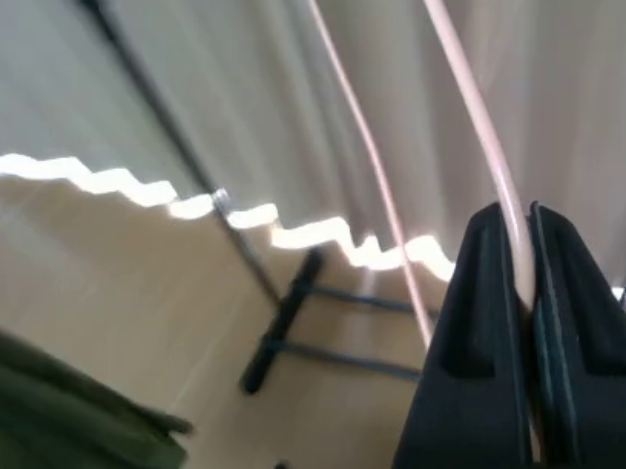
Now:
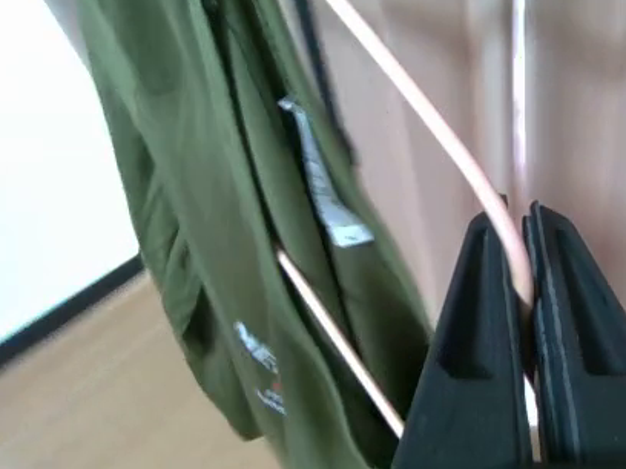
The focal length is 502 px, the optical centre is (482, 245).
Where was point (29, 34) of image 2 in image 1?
out of view
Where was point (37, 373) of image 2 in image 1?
out of view
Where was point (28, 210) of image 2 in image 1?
out of view
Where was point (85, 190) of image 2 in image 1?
out of view
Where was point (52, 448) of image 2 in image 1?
out of view
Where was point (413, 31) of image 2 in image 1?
out of view
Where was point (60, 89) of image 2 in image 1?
out of view
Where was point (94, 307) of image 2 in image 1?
out of view
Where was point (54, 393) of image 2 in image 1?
out of view
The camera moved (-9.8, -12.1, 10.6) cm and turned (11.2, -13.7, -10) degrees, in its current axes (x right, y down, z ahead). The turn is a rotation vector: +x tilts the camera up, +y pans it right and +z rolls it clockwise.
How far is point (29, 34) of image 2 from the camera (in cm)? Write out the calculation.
In image 1: out of view, so can't triangulate
Depth: about 107.5 cm
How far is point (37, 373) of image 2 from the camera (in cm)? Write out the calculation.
In image 1: out of view, so can't triangulate
Depth: about 136.4 cm
